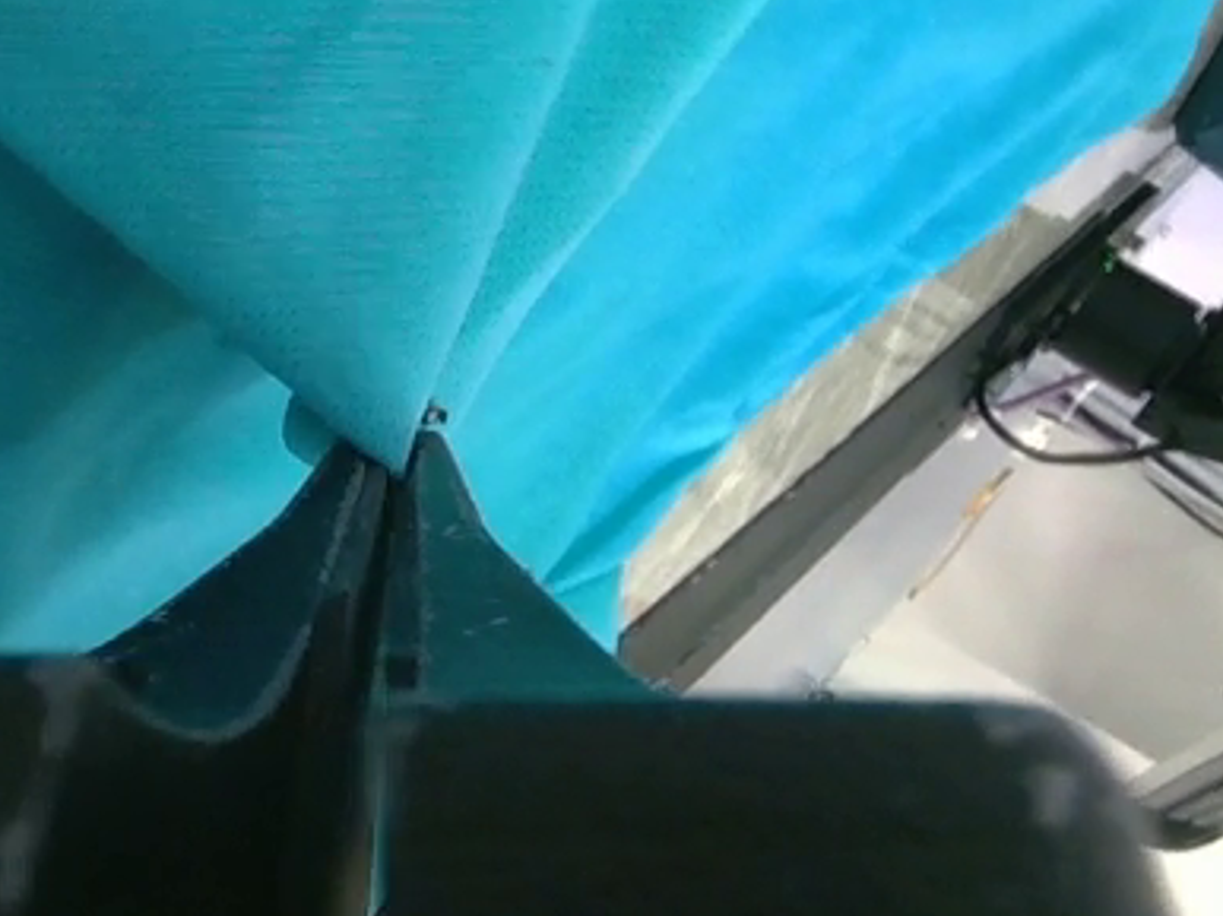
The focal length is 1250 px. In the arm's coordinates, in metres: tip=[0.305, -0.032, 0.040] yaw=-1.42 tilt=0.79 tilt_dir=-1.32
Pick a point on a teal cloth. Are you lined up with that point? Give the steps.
Teal cloth: at (61, 4)
Going straight down, the gripper lands at: (243, 320)
Error right in the picture ≈ -0.016 m
Error up in the picture ≈ 0.057 m
Picture right, in the arm's axes = (cos(yaw), sin(yaw)) = (cos(-1.42), sin(-1.42)) = (0.150, -0.989)
Picture up, in the arm's axes = (-sin(yaw), cos(yaw)) = (0.989, 0.150)
Move = error right · picture right + error up · picture up = -0.016 · (0.150, -0.989) + 0.057 · (0.989, 0.150) = (0.054, 0.024) m
New position = tip + move = (0.305, -0.032) + (0.054, 0.024) = (0.359, -0.008) m
Length of the move = √(0.054² + 0.024²) = 0.059 m
Lined up (within 0.02 m)? 0.059 ≥ 0.02, so no
